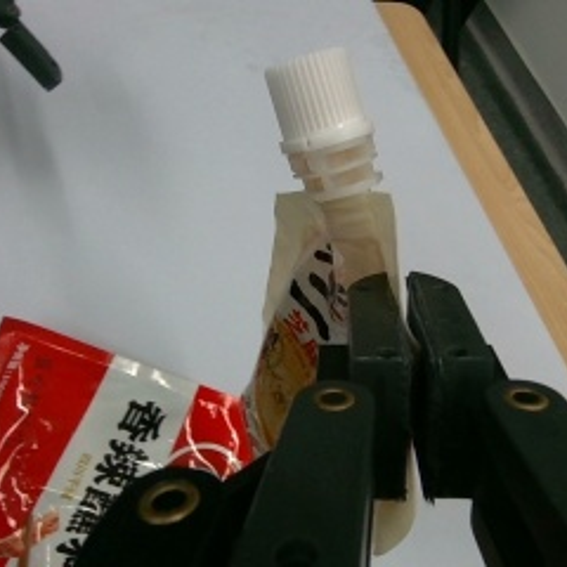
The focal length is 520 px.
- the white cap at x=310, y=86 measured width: 1.5cm
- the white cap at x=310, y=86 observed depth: 9.0cm
